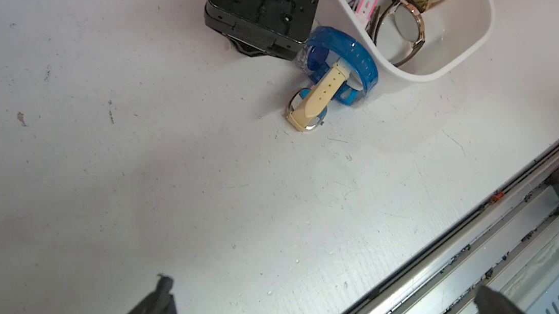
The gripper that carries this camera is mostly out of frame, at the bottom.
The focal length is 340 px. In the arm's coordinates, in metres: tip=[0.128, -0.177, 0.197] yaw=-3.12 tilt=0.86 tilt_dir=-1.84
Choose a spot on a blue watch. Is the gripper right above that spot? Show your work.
Blue watch: at (359, 60)
Where the gripper would land: (241, 271)
Error right in the image ≈ 0.075 m
Error up in the image ≈ 0.152 m
Image right, in the arm's axes = (cos(yaw), sin(yaw)) = (cos(-3.12), sin(-3.12)) = (-1.000, -0.022)
Image up, in the arm's axes = (-sin(yaw), cos(yaw)) = (0.022, -1.000)
Move = error right × image right + error up × image up = 0.075 × (-1.000, -0.022) + 0.152 × (0.022, -1.000) = (-0.072, -0.154) m
New position = tip + move = (0.128, -0.177) + (-0.072, -0.154) = (0.056, -0.331) m
Distance to move = √((-0.072)² + (-0.154)²) = 0.170 m
Lined up (within 0.02 m)? 0.170 ≥ 0.02, so no
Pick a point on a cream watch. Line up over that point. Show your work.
Cream watch: at (316, 106)
Where the gripper would land: (241, 271)
Error right in the image ≈ 0.041 m
Error up in the image ≈ 0.113 m
Image right, in the arm's axes = (cos(yaw), sin(yaw)) = (cos(-3.12), sin(-3.12)) = (-1.000, -0.022)
Image up, in the arm's axes = (-sin(yaw), cos(yaw)) = (0.022, -1.000)
Move = error right × image right + error up × image up = 0.041 × (-1.000, -0.022) + 0.113 × (0.022, -1.000) = (-0.039, -0.114) m
New position = tip + move = (0.128, -0.177) + (-0.039, -0.114) = (0.089, -0.291) m
Distance to move = √((-0.039)² + (-0.114)²) = 0.120 m
Lined up already (within 0.02 m)? 0.120 ≥ 0.02, so no
